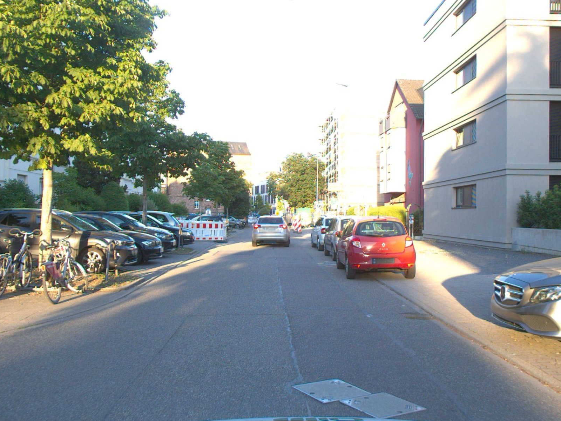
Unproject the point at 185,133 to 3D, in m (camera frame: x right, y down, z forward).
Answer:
(-3.65, -2.82, 21.88)

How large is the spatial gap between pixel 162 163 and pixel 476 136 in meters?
14.4

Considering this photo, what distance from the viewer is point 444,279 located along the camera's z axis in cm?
1358

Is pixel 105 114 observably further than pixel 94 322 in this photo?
Yes

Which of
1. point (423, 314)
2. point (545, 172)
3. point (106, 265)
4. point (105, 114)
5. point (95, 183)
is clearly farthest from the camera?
point (95, 183)

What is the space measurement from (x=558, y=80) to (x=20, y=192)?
27924 mm

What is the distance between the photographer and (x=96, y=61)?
11977 mm

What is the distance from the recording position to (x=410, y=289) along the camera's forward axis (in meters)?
11.9

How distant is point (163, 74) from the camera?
13.4 m

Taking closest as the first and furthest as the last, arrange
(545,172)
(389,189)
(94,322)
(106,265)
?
1. (94,322)
2. (106,265)
3. (545,172)
4. (389,189)

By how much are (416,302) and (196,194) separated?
31525mm

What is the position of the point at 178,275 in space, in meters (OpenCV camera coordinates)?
(-2.68, 1.62, 14.91)

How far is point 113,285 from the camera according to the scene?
1190cm

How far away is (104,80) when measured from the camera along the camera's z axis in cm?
1268

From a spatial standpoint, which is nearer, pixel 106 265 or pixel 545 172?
pixel 106 265

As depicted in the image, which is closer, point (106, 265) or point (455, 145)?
point (106, 265)

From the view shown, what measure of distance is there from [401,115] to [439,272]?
3796 cm

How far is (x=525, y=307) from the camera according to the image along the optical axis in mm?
6678

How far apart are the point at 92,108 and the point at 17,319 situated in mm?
4574

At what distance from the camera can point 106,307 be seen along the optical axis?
9.92 metres

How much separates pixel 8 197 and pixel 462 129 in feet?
80.9

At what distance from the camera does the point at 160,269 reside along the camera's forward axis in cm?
1646

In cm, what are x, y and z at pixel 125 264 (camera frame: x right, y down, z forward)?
(-395, 131, 1450)
